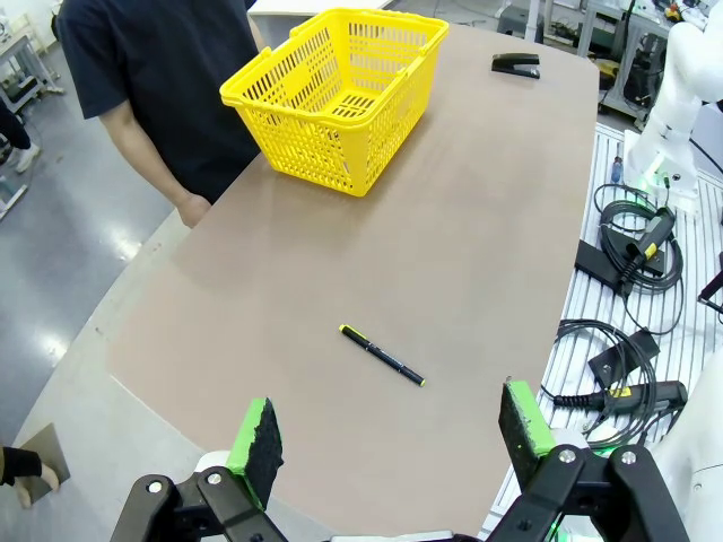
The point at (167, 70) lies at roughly 67 centimeters from the camera.
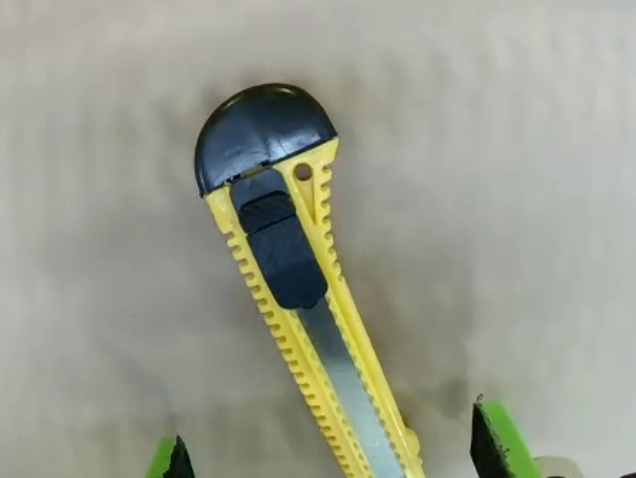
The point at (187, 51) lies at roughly 13 centimeters from the camera.
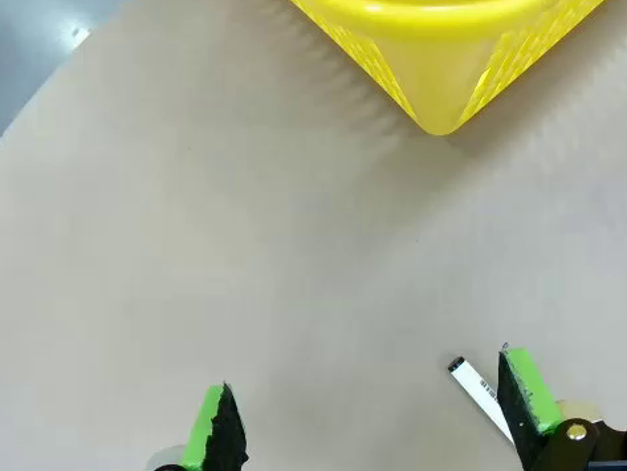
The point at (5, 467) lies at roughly 29 centimeters from the camera.
